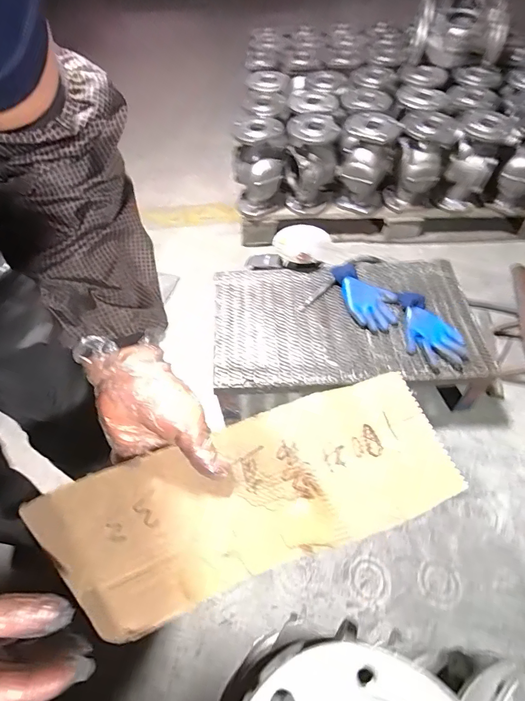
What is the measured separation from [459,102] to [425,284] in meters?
0.60

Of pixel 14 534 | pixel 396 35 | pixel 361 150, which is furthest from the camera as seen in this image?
pixel 396 35

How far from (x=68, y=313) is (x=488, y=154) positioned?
131.0cm

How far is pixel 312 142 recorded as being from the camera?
3.738 feet

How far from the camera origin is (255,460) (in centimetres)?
32.6

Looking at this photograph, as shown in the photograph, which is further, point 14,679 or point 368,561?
point 368,561

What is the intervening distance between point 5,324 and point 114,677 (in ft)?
2.54

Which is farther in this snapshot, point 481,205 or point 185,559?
point 481,205

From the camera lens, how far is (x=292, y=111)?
1.24 meters

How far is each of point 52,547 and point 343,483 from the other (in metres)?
0.24

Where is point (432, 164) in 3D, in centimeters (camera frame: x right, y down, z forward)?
(52.1, -57.1, 115.3)

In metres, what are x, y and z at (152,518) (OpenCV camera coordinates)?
(-0.087, 0.134, 0.300)

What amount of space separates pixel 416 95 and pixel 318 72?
1.176 feet

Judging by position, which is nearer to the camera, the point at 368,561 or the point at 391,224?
the point at 368,561

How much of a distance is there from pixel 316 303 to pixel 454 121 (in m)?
0.70

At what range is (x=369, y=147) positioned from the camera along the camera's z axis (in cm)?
114.6

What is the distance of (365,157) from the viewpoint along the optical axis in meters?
1.17

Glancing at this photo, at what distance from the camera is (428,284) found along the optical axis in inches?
41.48

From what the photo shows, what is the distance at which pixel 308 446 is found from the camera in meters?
0.32

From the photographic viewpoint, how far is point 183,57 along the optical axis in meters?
1.79

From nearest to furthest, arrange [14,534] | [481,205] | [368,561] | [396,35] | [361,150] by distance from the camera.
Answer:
[14,534], [368,561], [361,150], [481,205], [396,35]

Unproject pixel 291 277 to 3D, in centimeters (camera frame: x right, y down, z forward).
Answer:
(8.3, -21.0, 108.2)

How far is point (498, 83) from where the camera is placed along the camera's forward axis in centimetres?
122.9
